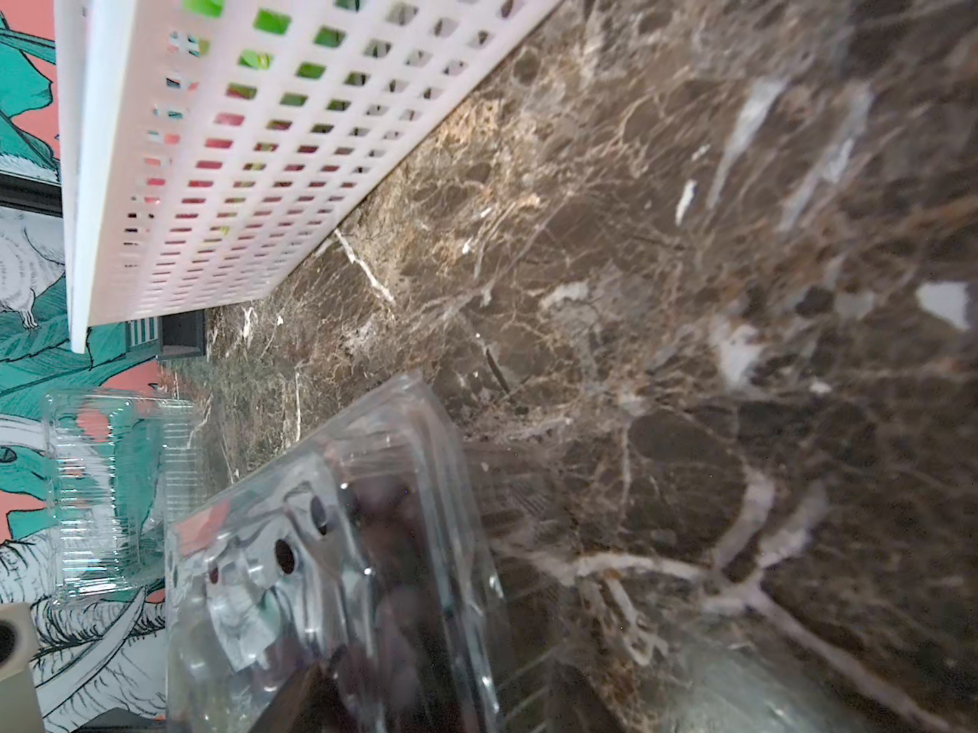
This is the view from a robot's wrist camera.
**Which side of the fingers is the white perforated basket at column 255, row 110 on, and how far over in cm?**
4.7 to the left

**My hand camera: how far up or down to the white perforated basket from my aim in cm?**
10.2 up

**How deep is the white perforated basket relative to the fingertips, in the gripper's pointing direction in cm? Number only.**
7.8

